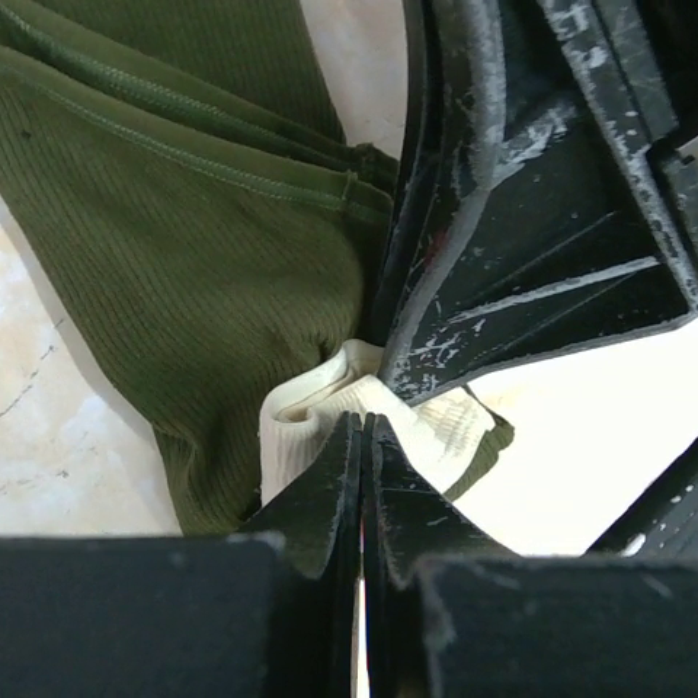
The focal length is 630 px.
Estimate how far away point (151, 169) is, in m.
0.156
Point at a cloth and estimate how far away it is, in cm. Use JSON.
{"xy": [135, 109], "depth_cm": 15.2}
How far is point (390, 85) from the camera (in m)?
0.192
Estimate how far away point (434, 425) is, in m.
0.165
